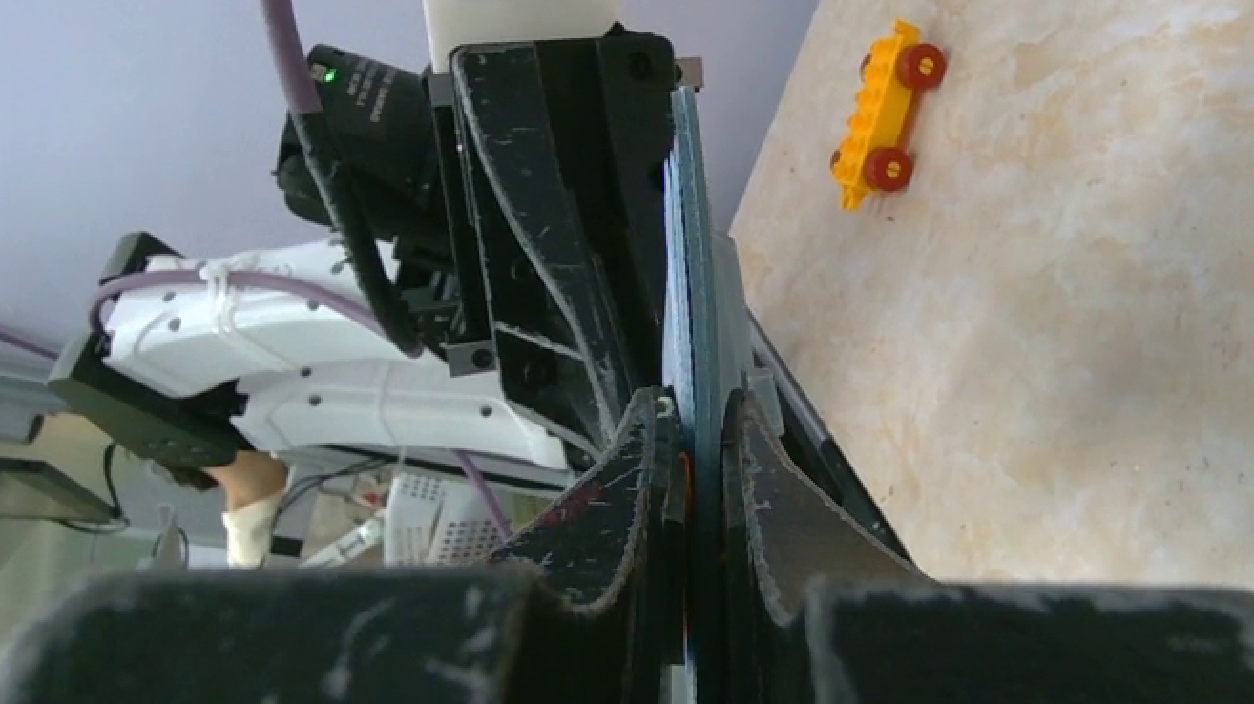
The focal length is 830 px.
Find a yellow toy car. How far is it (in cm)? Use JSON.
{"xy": [903, 63], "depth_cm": 49.4}
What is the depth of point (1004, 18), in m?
0.452
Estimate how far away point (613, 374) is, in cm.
19.2
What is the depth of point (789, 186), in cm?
67.1
